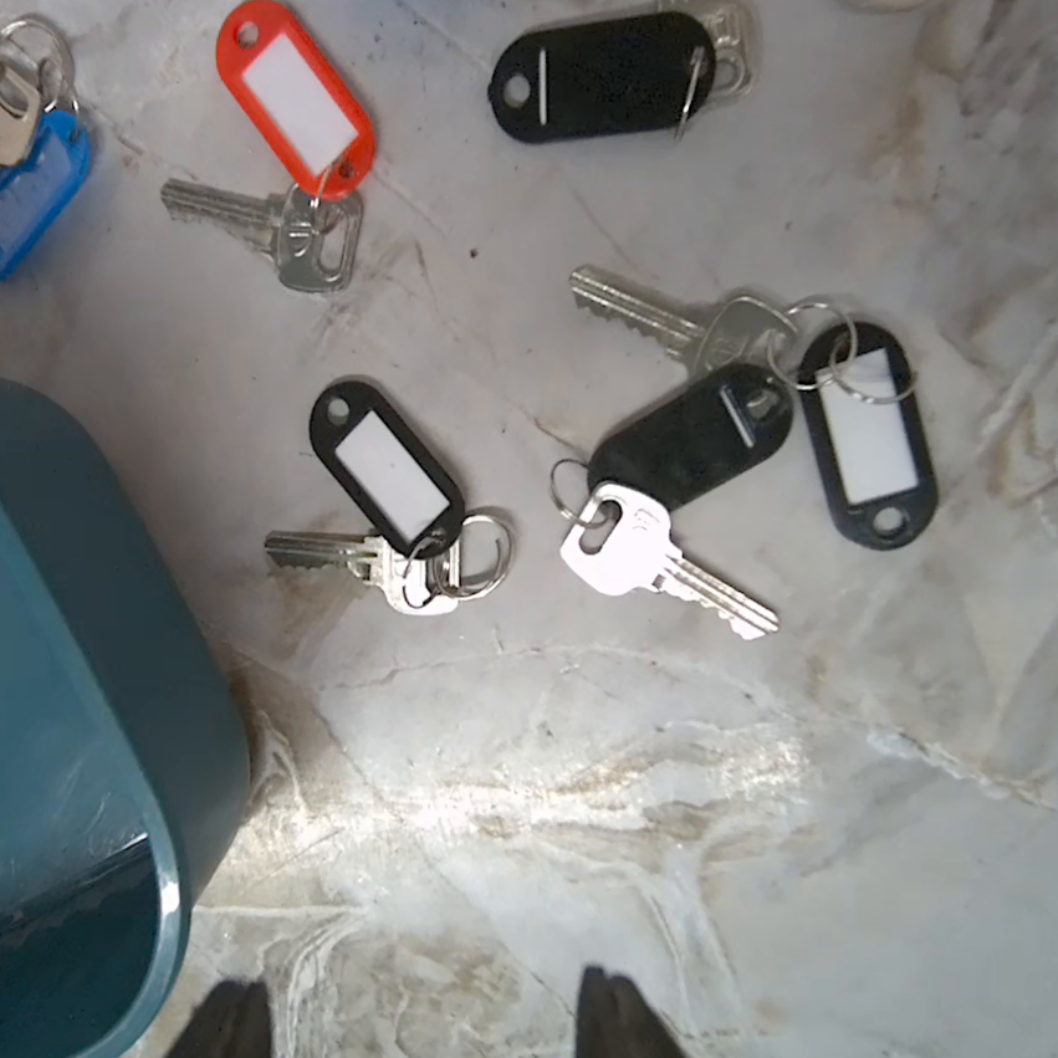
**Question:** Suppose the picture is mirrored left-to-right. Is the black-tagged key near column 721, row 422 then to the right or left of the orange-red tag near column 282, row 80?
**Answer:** left

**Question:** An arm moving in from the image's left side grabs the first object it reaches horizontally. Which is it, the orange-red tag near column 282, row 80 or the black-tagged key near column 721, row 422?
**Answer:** the orange-red tag

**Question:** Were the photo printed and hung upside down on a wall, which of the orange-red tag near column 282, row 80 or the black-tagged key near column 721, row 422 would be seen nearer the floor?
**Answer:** the orange-red tag

